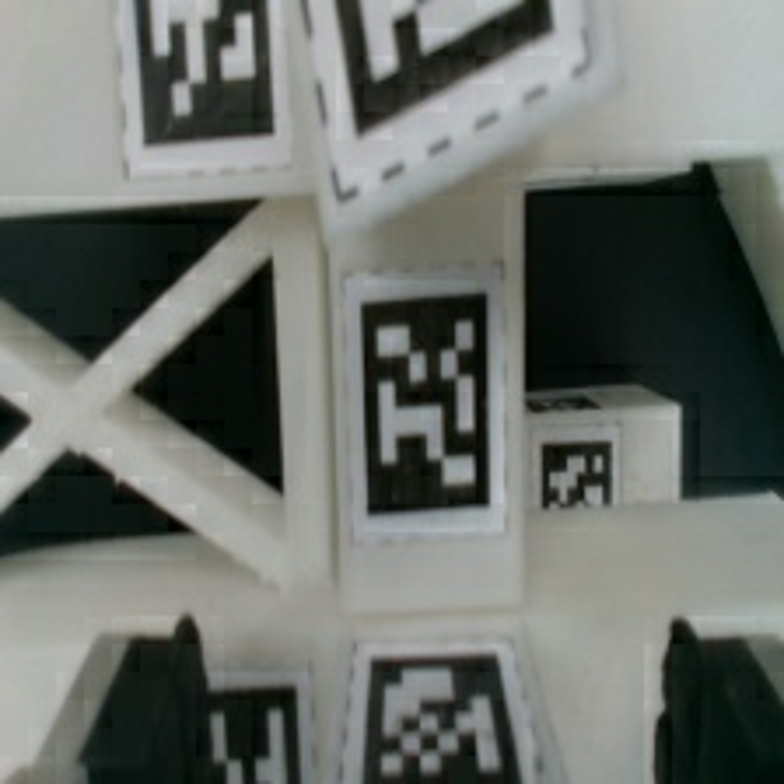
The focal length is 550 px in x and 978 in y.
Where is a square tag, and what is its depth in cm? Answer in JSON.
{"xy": [421, 348], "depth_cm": 8.7}
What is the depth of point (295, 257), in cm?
9.5
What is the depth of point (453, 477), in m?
0.088
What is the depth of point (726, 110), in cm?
8.5
